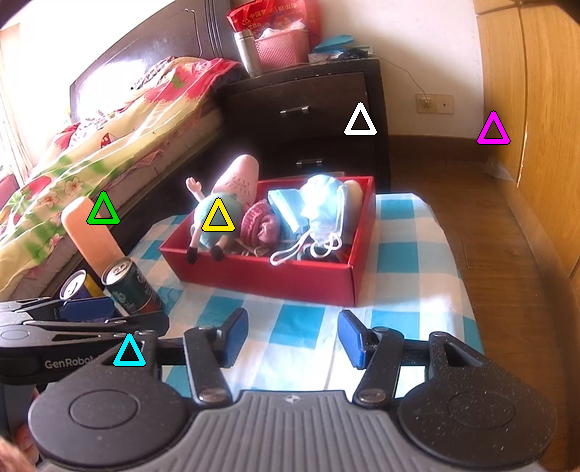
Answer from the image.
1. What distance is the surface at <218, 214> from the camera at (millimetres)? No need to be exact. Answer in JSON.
{"answer_mm": 343}
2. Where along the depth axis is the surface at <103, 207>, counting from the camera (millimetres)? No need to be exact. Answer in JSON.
{"answer_mm": 481}
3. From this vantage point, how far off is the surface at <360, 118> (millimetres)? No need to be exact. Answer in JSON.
{"answer_mm": 710}
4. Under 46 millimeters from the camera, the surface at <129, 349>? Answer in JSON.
{"answer": false}
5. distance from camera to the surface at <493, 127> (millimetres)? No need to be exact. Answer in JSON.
{"answer_mm": 754}
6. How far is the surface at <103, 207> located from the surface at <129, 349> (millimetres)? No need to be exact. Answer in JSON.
{"answer_mm": 559}
